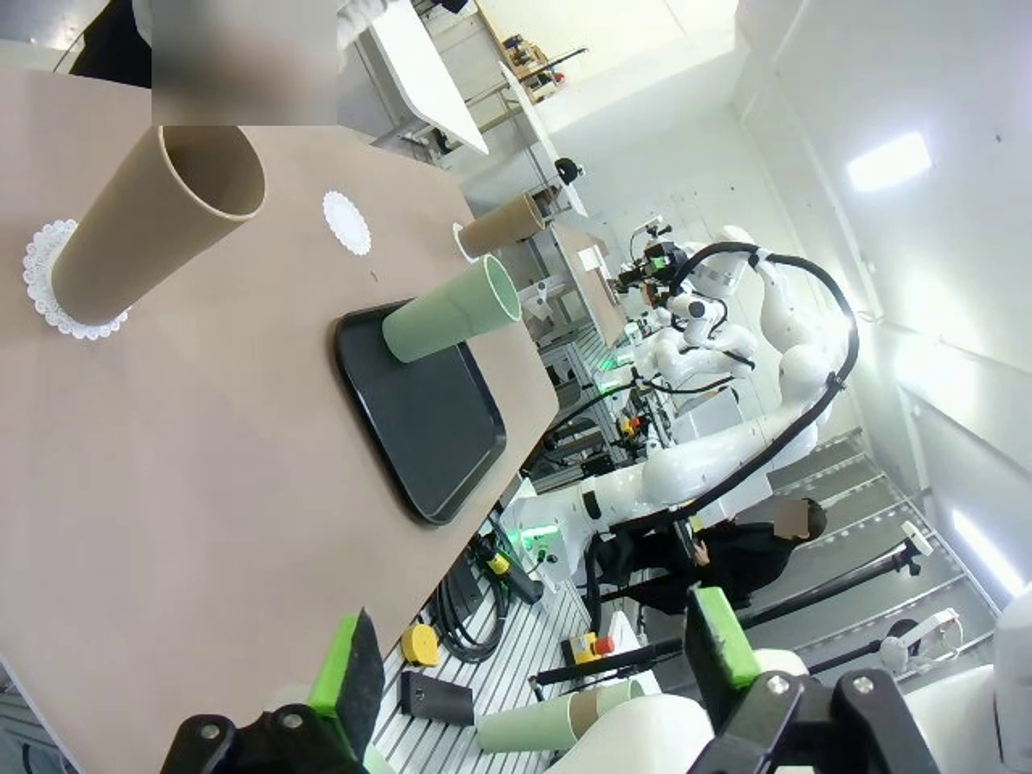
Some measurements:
To grasp the mint cup at (478, 302), the gripper must open about 68mm.
